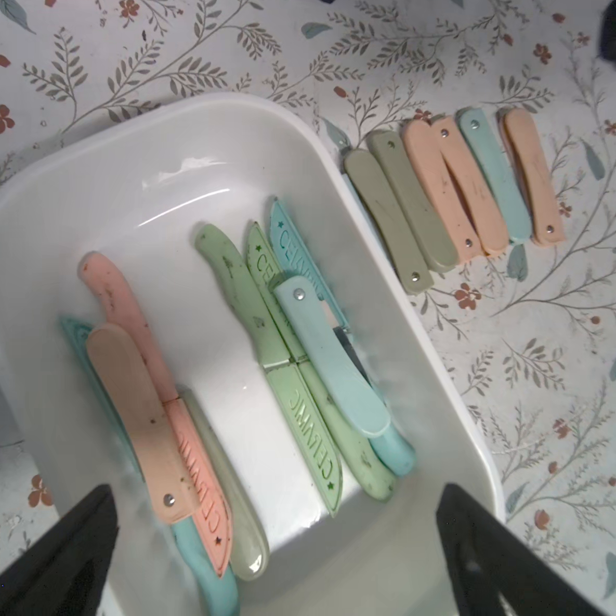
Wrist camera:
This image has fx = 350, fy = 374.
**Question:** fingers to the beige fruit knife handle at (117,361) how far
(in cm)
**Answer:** 12 cm

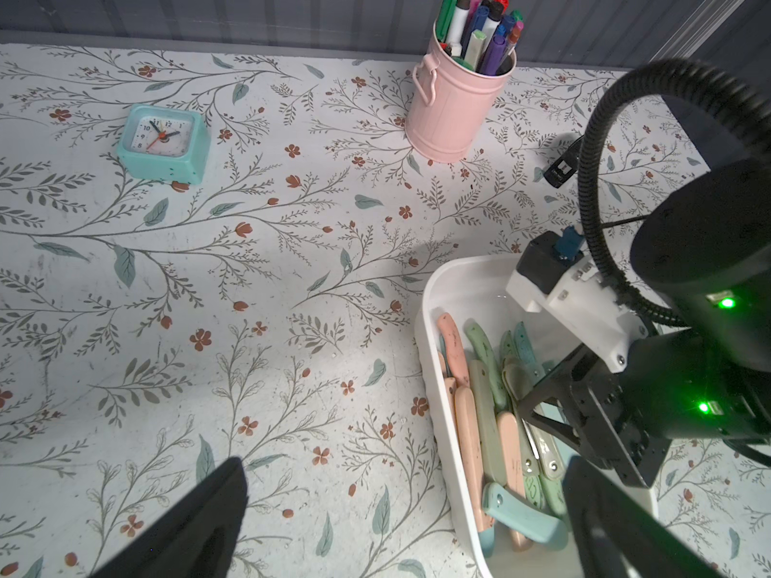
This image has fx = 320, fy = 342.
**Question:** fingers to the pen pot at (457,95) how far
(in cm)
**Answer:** 35 cm

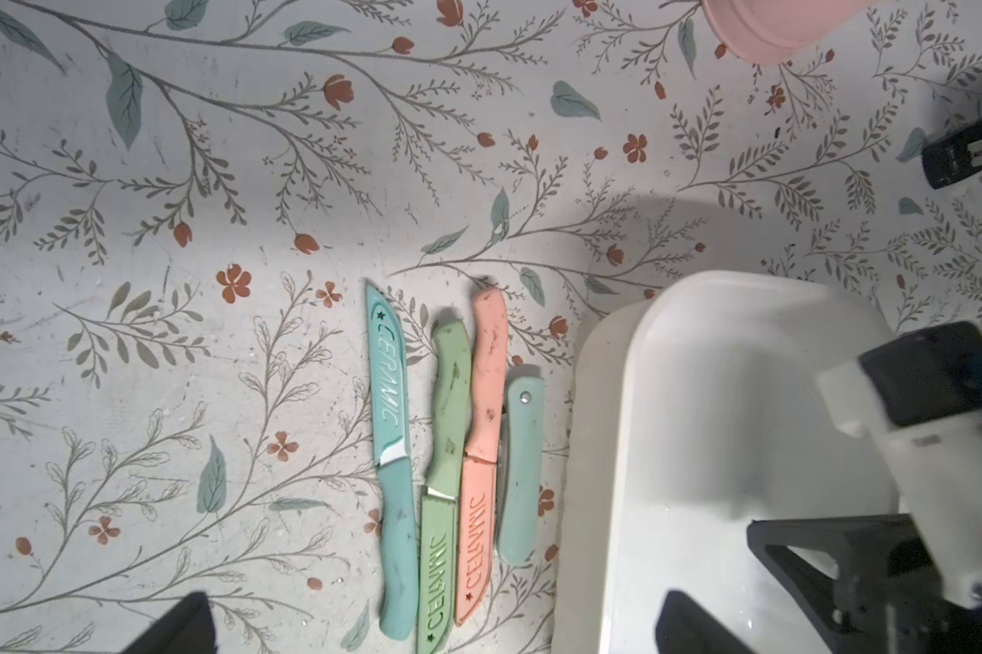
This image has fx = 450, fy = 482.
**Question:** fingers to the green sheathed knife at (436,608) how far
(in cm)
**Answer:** 17 cm

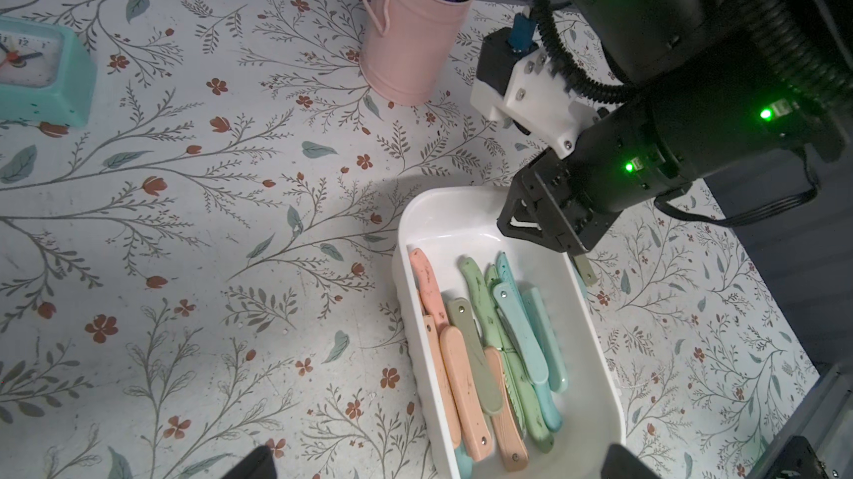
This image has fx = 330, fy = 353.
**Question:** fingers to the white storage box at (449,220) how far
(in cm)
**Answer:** 24 cm

